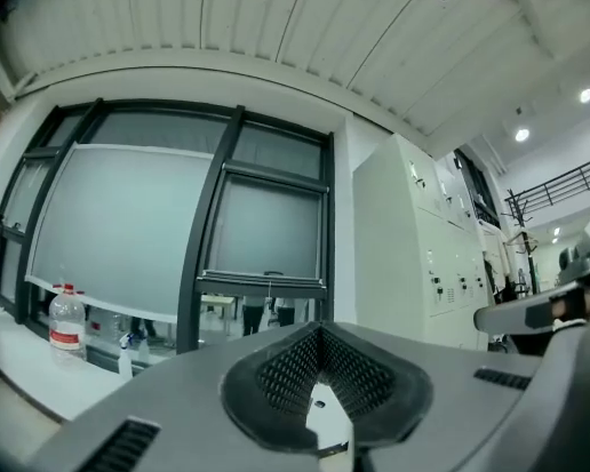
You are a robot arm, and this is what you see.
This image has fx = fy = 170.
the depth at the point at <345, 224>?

113.3 cm

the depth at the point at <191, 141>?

133.6 cm

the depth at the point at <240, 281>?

107.0 cm

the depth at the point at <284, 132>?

168.0 cm

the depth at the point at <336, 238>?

123.6 cm

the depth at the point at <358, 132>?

142.0 cm

